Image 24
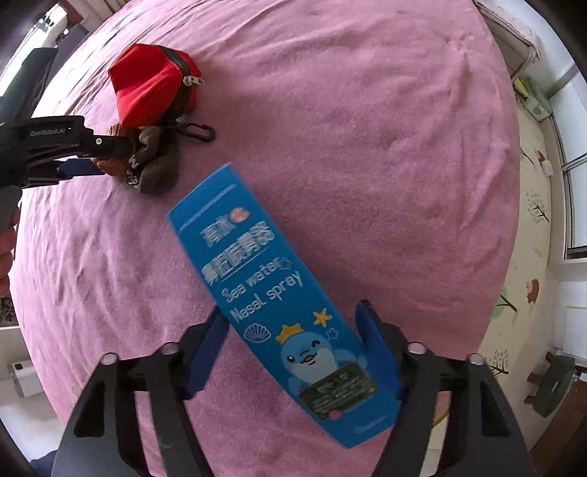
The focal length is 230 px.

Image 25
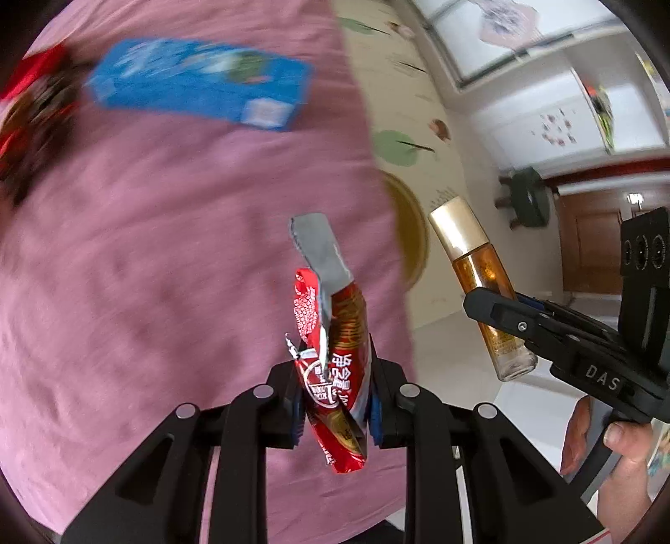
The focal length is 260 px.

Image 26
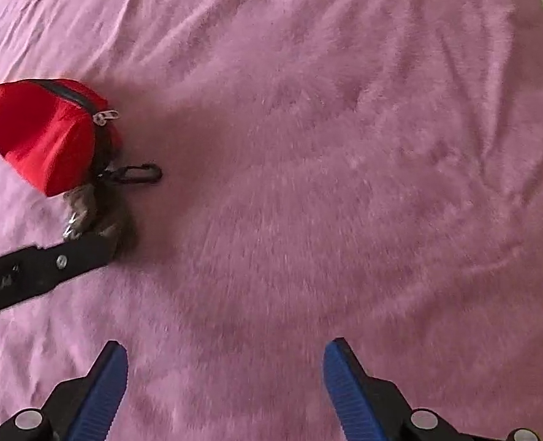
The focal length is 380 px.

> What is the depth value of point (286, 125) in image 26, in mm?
230 millimeters.
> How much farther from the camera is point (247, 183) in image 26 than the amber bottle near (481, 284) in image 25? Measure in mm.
93 millimeters.
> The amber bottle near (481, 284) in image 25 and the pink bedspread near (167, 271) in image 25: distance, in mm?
192 millimeters.
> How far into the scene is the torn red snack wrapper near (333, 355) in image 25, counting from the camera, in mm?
80 millimeters.
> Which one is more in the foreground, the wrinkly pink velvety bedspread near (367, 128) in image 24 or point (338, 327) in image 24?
Point (338, 327) in image 24.
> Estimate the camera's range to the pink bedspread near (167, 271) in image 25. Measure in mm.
136 millimeters.
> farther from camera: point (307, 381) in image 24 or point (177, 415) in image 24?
Point (307, 381) in image 24.
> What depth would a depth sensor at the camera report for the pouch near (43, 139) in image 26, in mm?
244 millimeters.
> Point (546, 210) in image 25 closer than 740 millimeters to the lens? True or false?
False.
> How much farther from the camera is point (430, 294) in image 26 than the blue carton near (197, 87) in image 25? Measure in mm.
79 millimeters.
